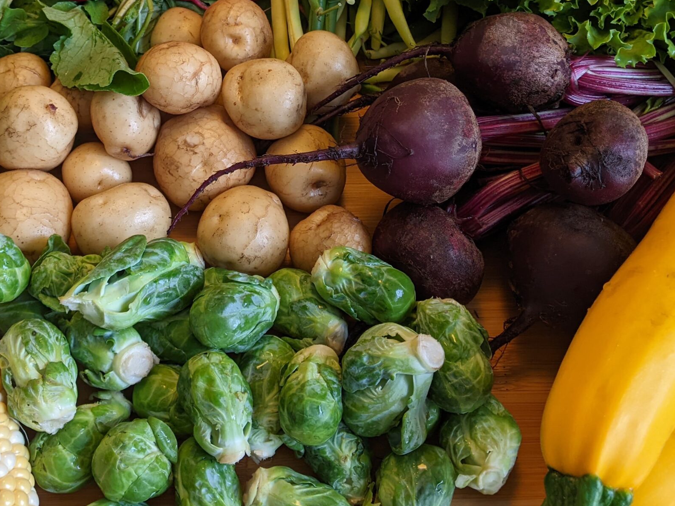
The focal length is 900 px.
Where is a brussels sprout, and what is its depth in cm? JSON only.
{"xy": [138, 283], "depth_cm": 34.6}
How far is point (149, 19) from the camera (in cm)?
47.3
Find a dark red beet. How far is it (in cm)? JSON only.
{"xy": [399, 145], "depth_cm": 36.9}
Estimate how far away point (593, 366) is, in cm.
32.4
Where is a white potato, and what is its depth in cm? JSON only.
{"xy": [200, 154], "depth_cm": 41.7}
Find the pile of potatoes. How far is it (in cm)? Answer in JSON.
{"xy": [167, 130], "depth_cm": 43.4}
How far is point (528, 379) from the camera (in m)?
0.373
